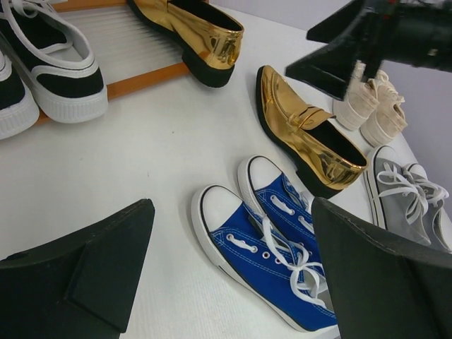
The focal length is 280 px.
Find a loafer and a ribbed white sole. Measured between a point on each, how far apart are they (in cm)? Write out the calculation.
Loafer: at (330, 162), depth ≈ 46.4 cm
Ribbed white sole: at (18, 116), depth ≈ 26.6 cm
Offset across the image ≈ 37.9 cm
Depth offset = 46.4 − 26.6 = 19.8 cm
Straight-line distance = √(offset across the image² + depth offset²) = √(37.9² + 19.8²) = 42.8 cm
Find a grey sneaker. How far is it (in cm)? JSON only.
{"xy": [399, 204], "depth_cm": 54.1}
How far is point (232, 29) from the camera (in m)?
0.426
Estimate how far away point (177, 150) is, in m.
0.422
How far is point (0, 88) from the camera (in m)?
0.246
